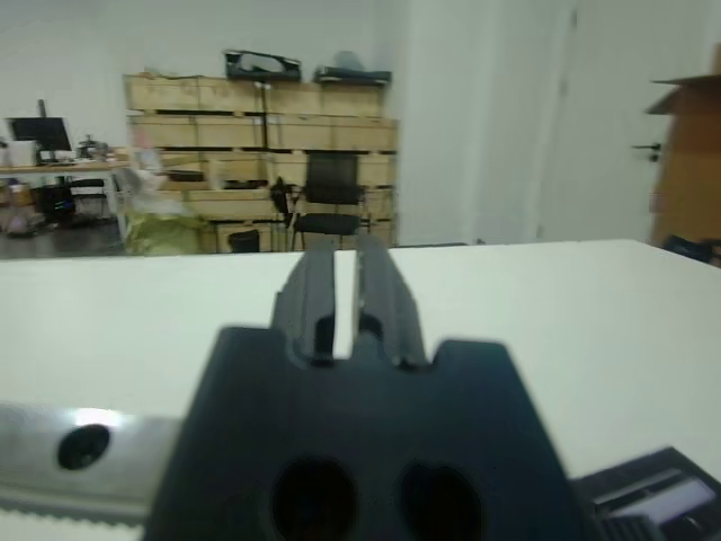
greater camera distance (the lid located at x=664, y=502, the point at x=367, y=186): point at x=367, y=186
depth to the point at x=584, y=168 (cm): 261.3
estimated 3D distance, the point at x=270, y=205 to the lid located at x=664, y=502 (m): 3.026
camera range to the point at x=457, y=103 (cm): 287.4
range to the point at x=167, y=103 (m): 2.833
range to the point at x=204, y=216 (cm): 288.3
